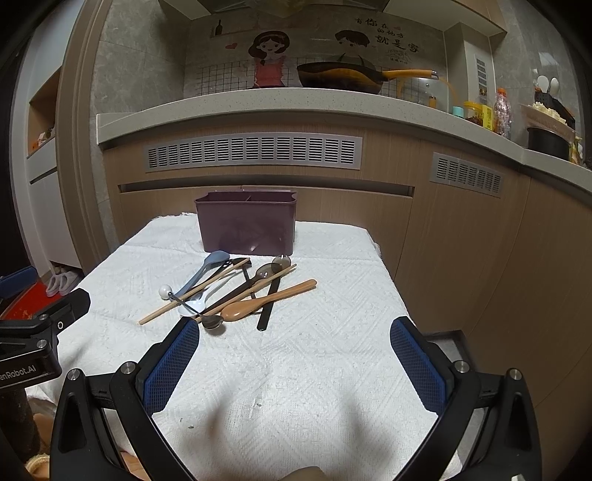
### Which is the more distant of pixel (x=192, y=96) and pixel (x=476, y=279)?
Pixel (x=192, y=96).

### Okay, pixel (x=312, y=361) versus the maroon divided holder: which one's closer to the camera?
Pixel (x=312, y=361).

